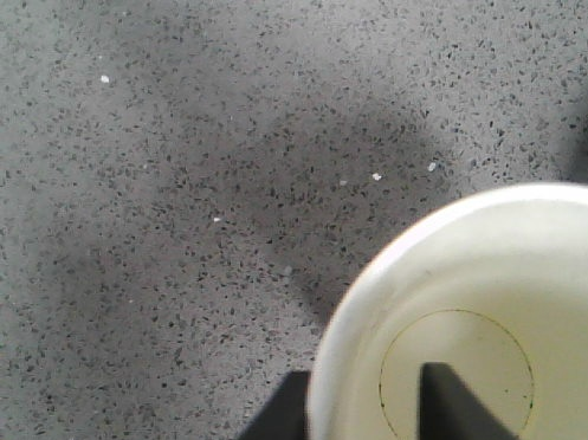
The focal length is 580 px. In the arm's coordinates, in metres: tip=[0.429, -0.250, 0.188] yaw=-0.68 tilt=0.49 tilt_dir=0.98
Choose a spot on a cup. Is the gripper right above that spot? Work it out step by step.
Cup: pixel (568, 356)
Going straight down, the gripper lands at: (366, 403)
Offset right in the picture: about 0.056 m
Offset up in the picture: about 0.008 m
Picture right, in the arm's axes = (cos(yaw), sin(yaw)) = (cos(-0.68), sin(-0.68)) = (0.778, -0.629)
Picture up, in the arm's axes = (-sin(yaw), cos(yaw)) = (0.629, 0.778)
Move = offset right * picture right + offset up * picture up = 0.056 * (0.778, -0.629) + 0.008 * (0.629, 0.778) = (0.049, -0.029) m
New position = tip + move = (0.429, -0.250) + (0.049, -0.029) = (0.478, -0.279) m
Length of the move = sqrt(0.049^2 + (-0.029)^2) = 0.057 m
Lined up (within 0.02 m)? 0.057 >= 0.02, so no
